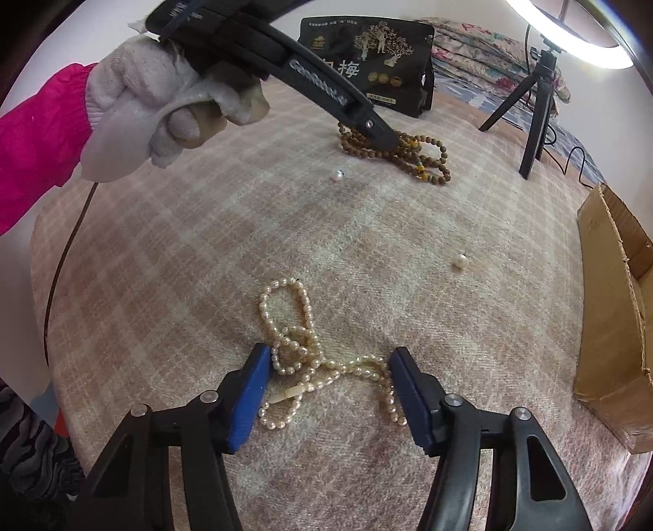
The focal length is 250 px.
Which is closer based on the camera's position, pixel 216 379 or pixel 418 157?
pixel 216 379

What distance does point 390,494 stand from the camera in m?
0.080

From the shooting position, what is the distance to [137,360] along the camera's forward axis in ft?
0.359

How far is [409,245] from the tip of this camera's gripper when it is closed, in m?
0.081

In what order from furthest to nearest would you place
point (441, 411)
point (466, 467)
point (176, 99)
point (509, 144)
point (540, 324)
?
point (509, 144)
point (540, 324)
point (176, 99)
point (441, 411)
point (466, 467)

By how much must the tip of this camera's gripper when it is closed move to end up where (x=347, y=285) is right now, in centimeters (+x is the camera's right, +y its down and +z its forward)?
(0.9, -3.6, 0.6)

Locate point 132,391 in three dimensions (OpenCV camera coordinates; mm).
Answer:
(-110, 60, 100)

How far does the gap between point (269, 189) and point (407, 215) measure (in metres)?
0.104

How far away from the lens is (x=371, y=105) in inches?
3.95

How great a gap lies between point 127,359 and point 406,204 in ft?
0.698

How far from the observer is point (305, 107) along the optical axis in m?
0.282

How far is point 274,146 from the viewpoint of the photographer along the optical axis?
21.7cm

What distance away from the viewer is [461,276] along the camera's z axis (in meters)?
0.138

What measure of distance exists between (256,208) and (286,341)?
101 millimetres

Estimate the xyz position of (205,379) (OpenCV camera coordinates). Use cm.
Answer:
(-6.1, 4.7, 10.7)

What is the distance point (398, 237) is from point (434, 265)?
2.9 cm

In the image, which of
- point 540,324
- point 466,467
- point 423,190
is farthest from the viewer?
point 423,190

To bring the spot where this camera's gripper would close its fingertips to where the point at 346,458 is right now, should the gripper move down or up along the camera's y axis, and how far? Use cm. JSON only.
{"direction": "down", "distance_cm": 4.0}

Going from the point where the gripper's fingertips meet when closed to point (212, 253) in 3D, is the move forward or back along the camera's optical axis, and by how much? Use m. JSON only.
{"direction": "forward", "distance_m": 0.019}

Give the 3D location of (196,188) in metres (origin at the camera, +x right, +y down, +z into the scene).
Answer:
(-0.114, -0.082, 0.185)

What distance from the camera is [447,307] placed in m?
0.128

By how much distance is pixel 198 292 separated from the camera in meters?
0.133

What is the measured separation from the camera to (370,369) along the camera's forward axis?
112mm

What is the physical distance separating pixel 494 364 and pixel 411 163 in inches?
6.86

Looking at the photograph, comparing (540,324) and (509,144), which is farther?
(509,144)

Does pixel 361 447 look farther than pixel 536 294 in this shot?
No

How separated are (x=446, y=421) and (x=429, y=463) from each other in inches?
1.65
